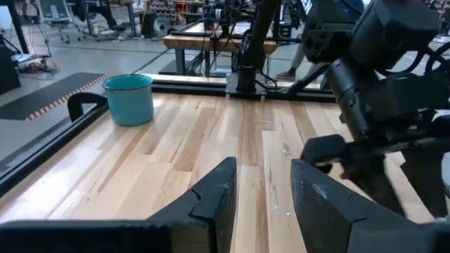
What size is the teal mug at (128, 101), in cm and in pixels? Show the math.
Physical span: about 12.9 cm
Edge pixels: (127, 74), (129, 125)
Span in pixels = sqrt((129 - 127)^2 + (125 - 74)^2) = 51 px
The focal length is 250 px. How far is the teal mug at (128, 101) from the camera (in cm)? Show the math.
Distance from the camera = focal length * physical span / span in pixels = 250 * 12.9 / 51 = 63.2 cm
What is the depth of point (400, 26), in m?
0.233
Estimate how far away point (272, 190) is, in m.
0.428
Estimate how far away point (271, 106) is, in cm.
74.5
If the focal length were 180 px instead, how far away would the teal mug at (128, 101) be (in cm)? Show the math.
Distance from the camera = focal length * physical span / span in pixels = 180 * 12.9 / 51 = 45.5 cm
